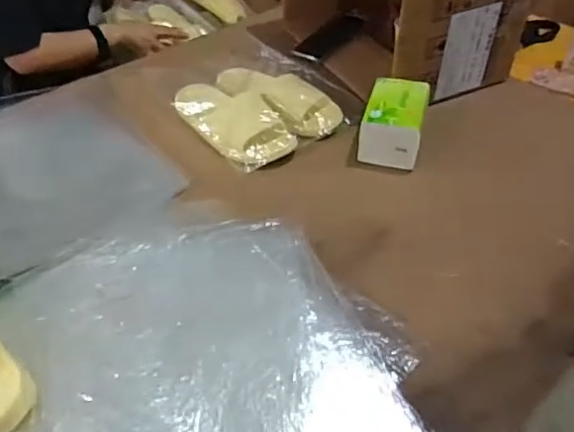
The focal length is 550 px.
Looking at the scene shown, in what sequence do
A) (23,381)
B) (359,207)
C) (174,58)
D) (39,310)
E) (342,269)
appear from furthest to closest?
1. (174,58)
2. (359,207)
3. (342,269)
4. (39,310)
5. (23,381)

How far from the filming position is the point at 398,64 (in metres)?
0.858

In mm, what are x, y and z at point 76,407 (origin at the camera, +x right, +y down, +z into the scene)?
(-199, 181, 524)

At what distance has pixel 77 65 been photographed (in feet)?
3.593

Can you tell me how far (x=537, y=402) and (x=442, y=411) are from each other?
0.094 metres

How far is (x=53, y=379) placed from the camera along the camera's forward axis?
21.45 inches

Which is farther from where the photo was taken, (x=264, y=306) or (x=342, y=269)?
(x=342, y=269)

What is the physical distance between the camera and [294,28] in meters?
1.125

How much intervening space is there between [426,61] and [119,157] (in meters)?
0.502

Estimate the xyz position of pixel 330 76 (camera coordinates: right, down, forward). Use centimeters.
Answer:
(7.8, -25.1, 99.8)

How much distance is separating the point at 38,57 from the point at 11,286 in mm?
552

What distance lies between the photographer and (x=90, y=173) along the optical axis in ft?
2.638

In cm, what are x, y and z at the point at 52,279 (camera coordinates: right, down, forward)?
(-27.5, 7.5, 65.1)

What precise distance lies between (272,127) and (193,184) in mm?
157

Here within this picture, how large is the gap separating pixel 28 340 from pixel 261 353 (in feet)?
0.808

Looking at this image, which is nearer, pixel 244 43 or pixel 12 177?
pixel 12 177

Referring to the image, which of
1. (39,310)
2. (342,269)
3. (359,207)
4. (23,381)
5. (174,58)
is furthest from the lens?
(174,58)

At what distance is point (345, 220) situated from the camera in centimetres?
75.0

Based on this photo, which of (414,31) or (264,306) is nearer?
(264,306)

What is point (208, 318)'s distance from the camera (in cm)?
63.0

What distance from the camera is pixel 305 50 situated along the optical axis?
112.7cm

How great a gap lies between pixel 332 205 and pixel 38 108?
52.9 cm

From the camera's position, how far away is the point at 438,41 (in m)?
0.864
